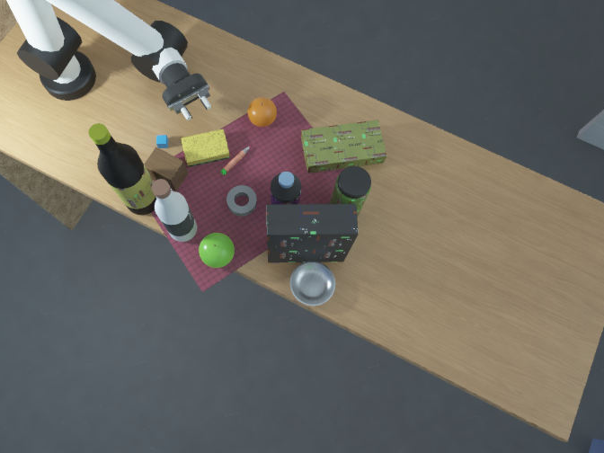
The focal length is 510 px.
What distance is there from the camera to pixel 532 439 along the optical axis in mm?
1789

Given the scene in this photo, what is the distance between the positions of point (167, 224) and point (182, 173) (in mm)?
164

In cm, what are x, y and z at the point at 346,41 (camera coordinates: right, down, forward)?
(19.4, -80.9, 225.5)

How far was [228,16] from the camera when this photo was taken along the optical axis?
2.265 m

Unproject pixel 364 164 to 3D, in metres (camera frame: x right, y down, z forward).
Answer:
(0.139, -0.139, 1.146)

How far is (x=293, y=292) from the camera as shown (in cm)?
104.2

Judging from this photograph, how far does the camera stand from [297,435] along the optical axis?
1750 millimetres

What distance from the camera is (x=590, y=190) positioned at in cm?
209.3

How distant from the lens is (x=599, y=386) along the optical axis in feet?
6.091

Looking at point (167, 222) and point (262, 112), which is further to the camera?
point (262, 112)

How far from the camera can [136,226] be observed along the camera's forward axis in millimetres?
1947

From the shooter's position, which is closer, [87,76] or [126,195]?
[126,195]

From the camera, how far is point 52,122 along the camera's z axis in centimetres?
115.1

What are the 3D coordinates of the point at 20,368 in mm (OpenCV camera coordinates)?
(-985, 498, 1765)

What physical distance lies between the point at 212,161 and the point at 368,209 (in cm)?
36.0

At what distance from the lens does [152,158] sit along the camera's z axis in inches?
41.97

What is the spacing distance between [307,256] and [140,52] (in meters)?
0.561

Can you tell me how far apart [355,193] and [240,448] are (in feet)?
3.779

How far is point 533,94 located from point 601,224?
1.253 metres

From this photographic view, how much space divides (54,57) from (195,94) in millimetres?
294

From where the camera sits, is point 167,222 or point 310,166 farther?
point 310,166
